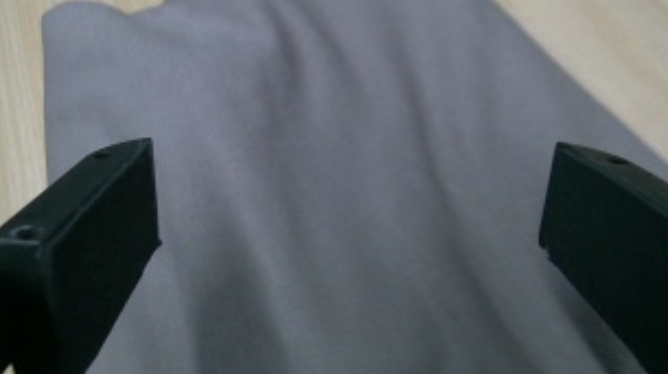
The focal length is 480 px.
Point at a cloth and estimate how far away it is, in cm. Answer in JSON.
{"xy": [331, 149], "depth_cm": 14.4}
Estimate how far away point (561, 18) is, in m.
0.194
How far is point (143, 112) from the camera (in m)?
0.149
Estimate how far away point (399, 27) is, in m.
0.179
